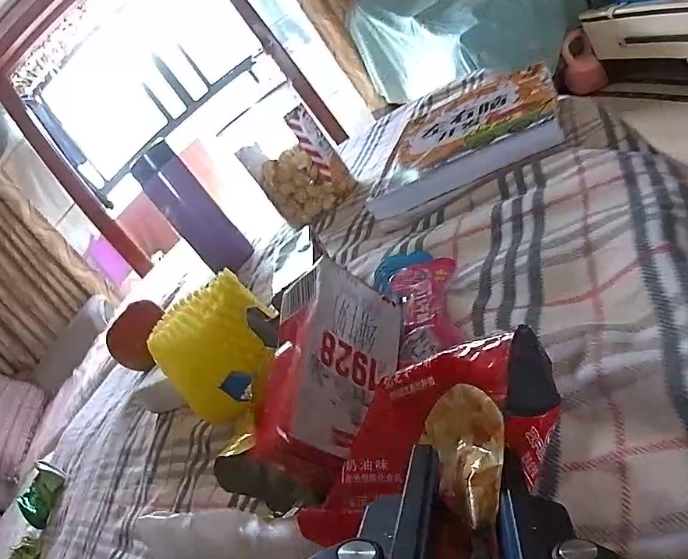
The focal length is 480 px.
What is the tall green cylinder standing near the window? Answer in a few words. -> It's purple, and looks like a bottle.
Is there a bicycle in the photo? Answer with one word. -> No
Depth-wise, which is further back, the red snack wrapper at (450, 392) or the spot at (195, 115)? -> spot at (195, 115)
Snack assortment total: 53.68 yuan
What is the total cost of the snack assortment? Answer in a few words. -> 53.68 yuan
Depth of the spot at (271, 36) from the viewer? [feet] Leave out the unit. -> 8
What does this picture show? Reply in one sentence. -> A gripper holds a small snack packet above a plaid cloth scattered with colourful packages, a thick book and other items, near a bright window.
